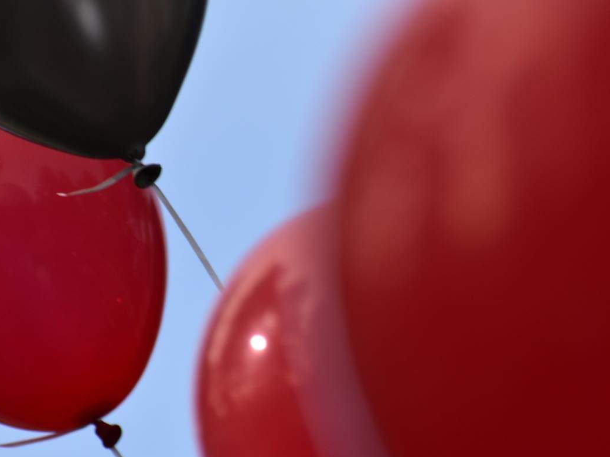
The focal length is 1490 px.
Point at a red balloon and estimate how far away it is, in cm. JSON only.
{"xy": [3, 266], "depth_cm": 117.0}
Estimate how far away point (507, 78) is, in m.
0.690
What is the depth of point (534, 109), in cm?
68.3
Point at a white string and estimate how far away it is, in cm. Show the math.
Position in the image: (188, 237)
Edges: (153, 184), (222, 289)
Size in pixels = sqrt((222 - 153)^2 + (289 - 184)^2) = 126 px
Actual size ≈ 9.6 cm
Depth = focal length * actual size / size in pixels = 1490 * 9.6 / 126 = 113.5 cm
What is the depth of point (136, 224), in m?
1.249
